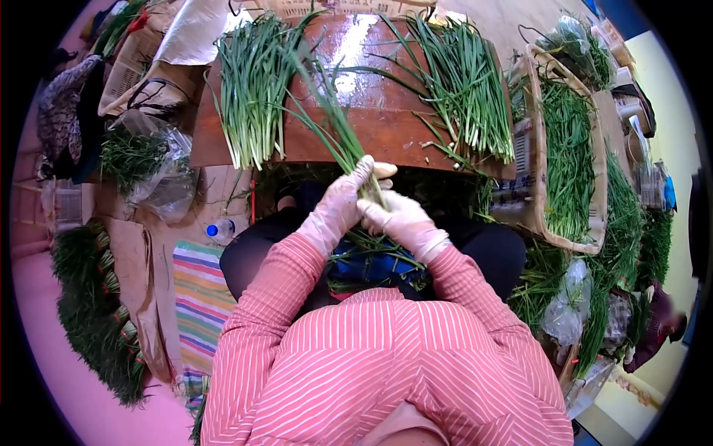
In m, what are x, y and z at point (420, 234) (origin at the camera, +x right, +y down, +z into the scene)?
(0.083, 0.011, 0.299)

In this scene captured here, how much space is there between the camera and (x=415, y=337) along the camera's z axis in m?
0.203

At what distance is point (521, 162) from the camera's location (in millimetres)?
541

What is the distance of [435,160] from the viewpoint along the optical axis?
16.92 inches

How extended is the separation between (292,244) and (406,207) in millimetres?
170

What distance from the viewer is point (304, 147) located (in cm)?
42.2

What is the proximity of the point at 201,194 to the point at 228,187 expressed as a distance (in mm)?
148

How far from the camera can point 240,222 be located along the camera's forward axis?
0.779m

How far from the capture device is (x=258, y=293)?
0.900 feet

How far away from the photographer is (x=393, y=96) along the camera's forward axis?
1.360 feet

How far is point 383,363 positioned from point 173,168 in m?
0.859

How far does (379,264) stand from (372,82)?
48.1 centimetres

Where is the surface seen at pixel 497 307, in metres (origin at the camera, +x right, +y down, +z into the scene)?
(0.202, 0.119, 0.275)

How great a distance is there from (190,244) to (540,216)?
120.7 centimetres

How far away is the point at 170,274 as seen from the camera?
78.7 centimetres

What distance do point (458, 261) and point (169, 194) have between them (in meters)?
0.954

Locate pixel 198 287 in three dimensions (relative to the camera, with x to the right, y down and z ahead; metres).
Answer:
(-0.738, 0.280, 0.830)

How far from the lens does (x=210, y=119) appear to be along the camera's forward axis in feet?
1.299
